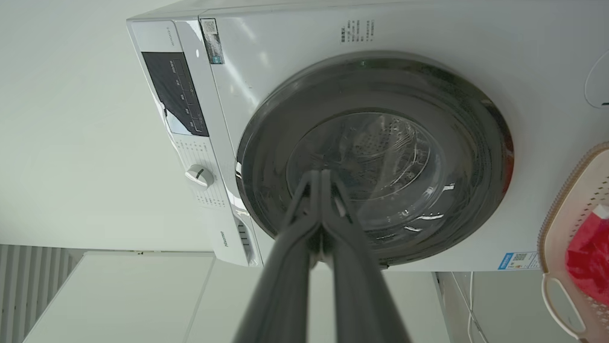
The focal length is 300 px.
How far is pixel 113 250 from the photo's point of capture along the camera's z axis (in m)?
1.824

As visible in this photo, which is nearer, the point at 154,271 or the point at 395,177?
the point at 395,177

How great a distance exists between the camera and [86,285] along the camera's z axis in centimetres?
162.6

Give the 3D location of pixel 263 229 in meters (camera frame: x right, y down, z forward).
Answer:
(-0.086, 0.120, 0.632)

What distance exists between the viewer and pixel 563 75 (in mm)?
423

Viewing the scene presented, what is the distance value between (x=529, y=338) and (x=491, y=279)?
245 millimetres

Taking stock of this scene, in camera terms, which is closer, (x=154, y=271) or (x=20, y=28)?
(x=20, y=28)

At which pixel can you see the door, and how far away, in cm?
[464,148], 46.7 cm

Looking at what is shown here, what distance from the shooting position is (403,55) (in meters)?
0.397

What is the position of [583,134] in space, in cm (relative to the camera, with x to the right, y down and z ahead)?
(47.8, -6.2, 47.9)

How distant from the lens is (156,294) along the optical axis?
1.549m

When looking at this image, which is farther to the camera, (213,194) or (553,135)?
(213,194)

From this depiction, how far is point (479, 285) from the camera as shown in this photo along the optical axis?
1.152m

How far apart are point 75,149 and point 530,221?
170.8 centimetres

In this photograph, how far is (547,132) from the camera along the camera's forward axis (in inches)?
18.99

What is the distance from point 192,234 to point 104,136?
664 mm

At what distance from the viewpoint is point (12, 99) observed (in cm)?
122.8

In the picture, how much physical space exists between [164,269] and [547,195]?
1.744 meters
